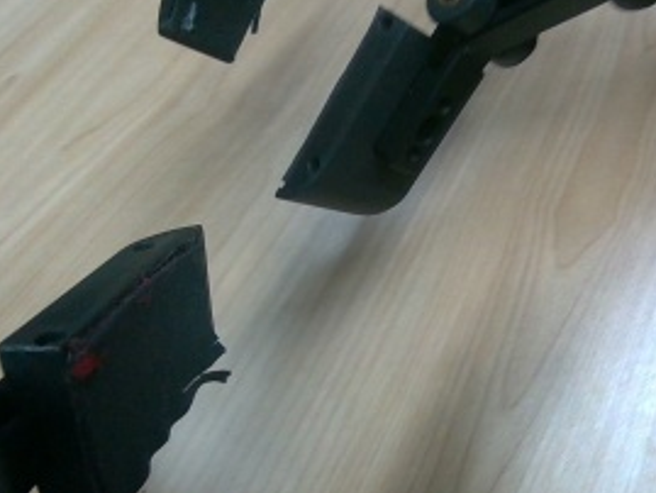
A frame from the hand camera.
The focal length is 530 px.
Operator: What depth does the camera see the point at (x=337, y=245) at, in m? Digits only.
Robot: 0.216
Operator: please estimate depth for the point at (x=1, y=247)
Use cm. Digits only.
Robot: 24.2
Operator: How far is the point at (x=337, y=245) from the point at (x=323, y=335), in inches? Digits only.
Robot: 1.5
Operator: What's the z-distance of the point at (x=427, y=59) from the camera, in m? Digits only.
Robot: 0.088
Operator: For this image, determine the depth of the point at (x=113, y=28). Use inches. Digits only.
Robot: 11.7
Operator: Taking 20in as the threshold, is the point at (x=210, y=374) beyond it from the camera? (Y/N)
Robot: N.
